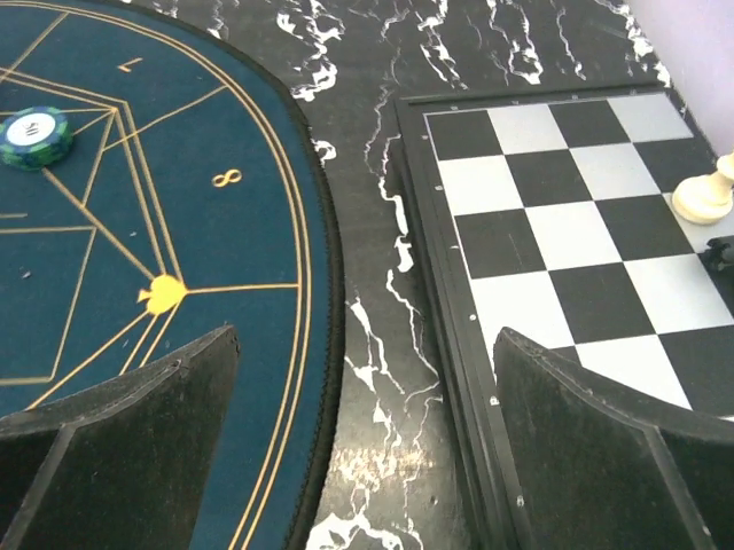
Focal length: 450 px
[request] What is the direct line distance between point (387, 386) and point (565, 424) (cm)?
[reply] 12.4
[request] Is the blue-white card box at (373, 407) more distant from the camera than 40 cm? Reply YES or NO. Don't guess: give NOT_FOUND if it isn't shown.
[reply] NOT_FOUND
